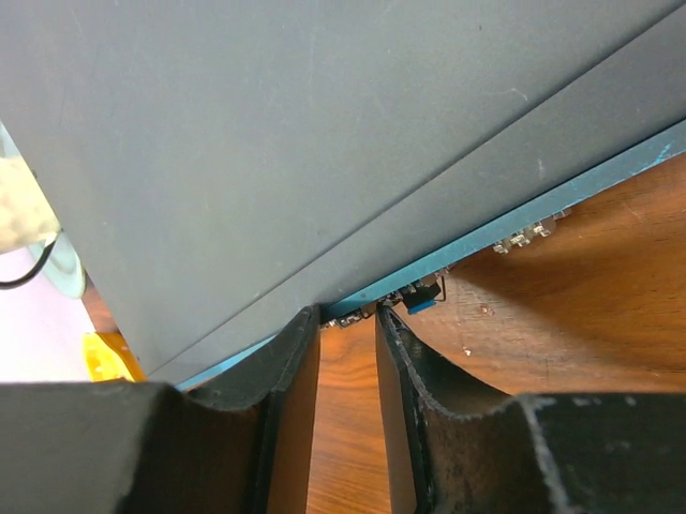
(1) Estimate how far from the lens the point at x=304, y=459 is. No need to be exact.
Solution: 10 cm.
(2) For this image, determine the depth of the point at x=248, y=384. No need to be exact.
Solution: 8 cm.
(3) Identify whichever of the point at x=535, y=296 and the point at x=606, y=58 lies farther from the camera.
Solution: The point at x=535, y=296.
